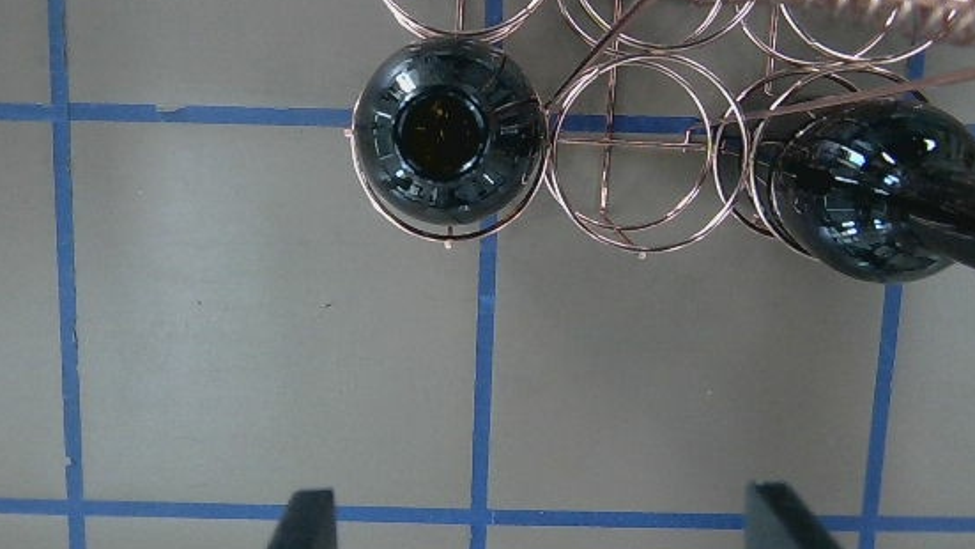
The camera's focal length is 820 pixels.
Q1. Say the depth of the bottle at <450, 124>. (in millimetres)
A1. 211

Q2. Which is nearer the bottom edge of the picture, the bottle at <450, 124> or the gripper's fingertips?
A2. the gripper's fingertips

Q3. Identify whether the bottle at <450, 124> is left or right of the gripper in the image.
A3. left

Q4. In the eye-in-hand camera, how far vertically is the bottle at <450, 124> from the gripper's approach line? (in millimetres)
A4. up by 77

